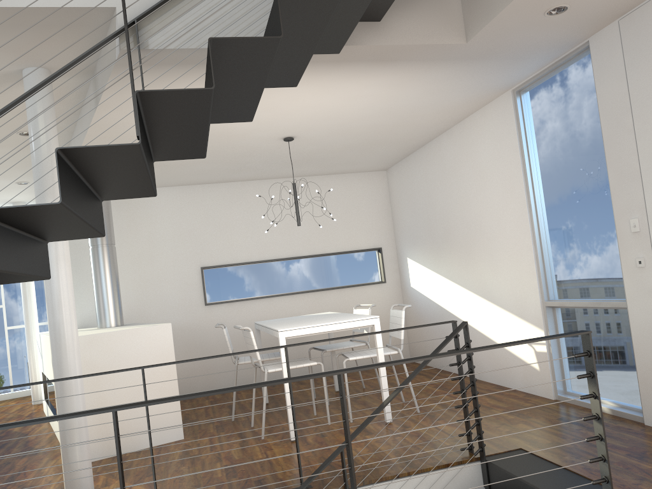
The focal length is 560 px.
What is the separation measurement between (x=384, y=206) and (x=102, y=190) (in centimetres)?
443

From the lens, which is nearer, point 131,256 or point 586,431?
point 586,431

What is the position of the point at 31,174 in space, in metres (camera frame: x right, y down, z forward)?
(-2.88, -0.83, 5.52)

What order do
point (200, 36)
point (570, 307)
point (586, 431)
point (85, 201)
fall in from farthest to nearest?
1. point (570, 307)
2. point (586, 431)
3. point (200, 36)
4. point (85, 201)

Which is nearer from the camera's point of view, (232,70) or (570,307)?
(232,70)

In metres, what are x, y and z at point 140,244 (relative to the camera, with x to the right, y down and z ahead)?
(-1.91, -0.16, 5.81)

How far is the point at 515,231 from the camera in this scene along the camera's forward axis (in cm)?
414

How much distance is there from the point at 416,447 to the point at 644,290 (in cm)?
151

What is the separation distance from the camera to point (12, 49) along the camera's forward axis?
116 inches

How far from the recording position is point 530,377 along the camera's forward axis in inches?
163

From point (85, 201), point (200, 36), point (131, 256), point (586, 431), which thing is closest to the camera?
point (85, 201)

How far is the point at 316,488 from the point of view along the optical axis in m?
2.77

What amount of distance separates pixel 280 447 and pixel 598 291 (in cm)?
220

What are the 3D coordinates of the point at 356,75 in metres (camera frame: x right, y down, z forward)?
(0.18, -1.09, 3.36)

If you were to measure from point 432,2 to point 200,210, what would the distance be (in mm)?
3602

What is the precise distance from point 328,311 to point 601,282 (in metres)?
3.28

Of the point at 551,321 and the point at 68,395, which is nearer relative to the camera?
the point at 68,395

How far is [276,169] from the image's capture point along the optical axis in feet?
18.8

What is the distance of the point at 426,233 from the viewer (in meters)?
5.62

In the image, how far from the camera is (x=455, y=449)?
3100mm

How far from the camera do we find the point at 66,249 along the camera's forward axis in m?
3.19

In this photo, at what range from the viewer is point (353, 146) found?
5122 millimetres

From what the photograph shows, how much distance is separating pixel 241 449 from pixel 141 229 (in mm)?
3010
